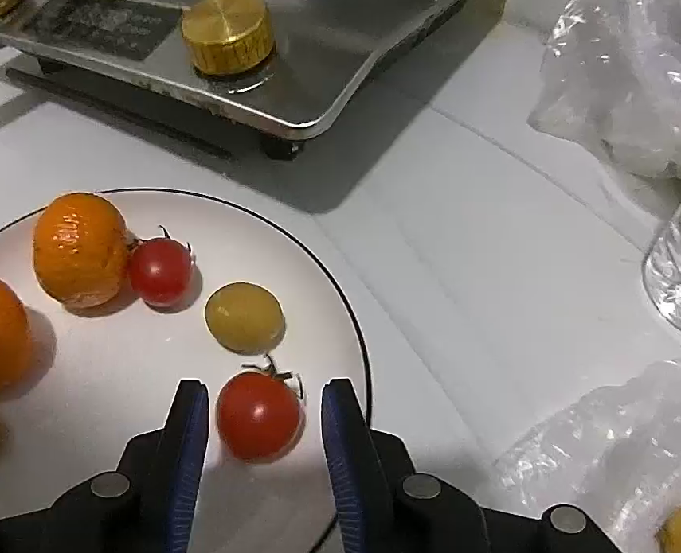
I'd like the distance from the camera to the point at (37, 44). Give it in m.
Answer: about 0.228 meters
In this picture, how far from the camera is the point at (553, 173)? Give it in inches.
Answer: about 11.5 inches
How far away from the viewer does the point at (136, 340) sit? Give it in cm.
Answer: about 17.6 centimeters
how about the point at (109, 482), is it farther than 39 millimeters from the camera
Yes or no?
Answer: yes
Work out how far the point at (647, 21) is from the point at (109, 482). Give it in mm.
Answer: about 330 millimeters
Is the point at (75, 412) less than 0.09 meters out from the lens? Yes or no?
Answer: no
